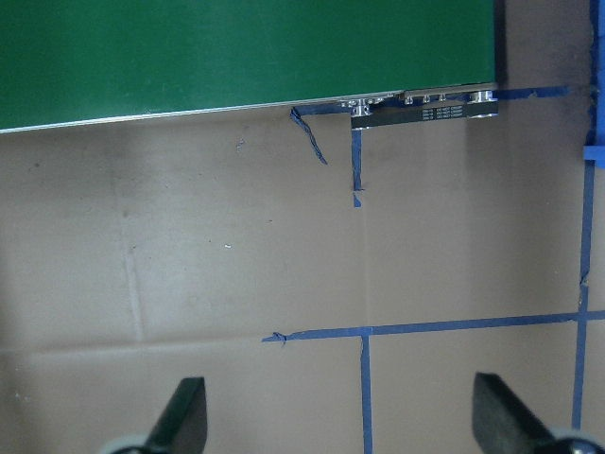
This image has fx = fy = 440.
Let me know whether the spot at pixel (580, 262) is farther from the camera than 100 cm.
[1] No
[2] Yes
1
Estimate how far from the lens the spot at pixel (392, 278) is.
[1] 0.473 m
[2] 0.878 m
1
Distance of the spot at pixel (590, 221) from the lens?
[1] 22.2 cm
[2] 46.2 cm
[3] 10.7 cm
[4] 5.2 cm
2
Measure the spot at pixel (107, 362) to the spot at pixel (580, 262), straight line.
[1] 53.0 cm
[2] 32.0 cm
1
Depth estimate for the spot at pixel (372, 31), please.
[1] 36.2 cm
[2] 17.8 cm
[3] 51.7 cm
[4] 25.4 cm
1
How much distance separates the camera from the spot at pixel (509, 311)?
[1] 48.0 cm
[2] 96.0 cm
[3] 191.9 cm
1
